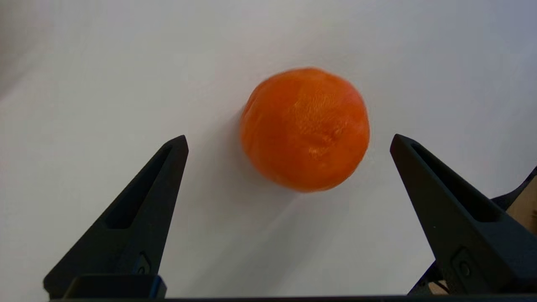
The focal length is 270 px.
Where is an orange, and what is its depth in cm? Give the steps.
Location: (303, 129)
Endpoints: (280, 184), (330, 73)
Size in the image = √((330 − 280)² + (184 − 73)²) = 122 px
True size ≈ 6.4 cm
Distance = focal length × true size / size in the image = 270 × 6.4 / 122 = 14.2 cm
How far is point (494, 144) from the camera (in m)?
0.264
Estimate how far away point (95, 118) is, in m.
0.169
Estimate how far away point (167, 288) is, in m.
0.188
